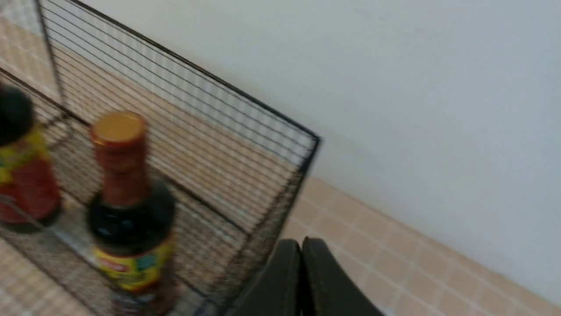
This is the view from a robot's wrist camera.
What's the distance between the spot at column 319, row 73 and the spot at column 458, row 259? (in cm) 34.4 cm.
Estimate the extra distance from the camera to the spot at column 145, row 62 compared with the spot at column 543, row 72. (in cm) 27.7 cm.
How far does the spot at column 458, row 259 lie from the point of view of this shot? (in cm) 59.3 cm.
